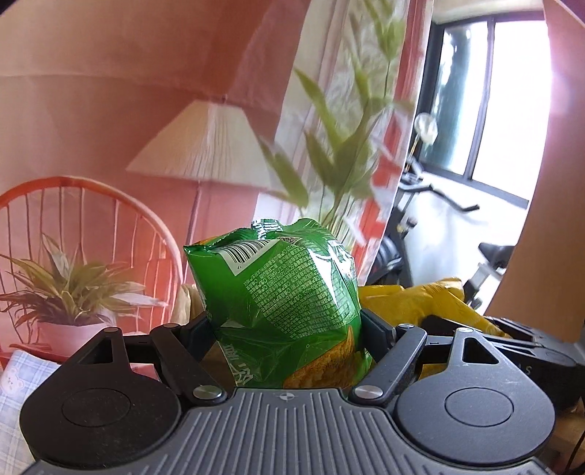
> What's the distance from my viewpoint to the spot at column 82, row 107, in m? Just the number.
0.244
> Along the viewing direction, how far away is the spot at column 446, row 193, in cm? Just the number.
126.1
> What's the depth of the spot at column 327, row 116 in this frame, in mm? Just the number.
455
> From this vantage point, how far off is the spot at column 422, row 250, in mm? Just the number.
1420
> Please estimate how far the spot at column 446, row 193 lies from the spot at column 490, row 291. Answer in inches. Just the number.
25.4
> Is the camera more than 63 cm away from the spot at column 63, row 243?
no
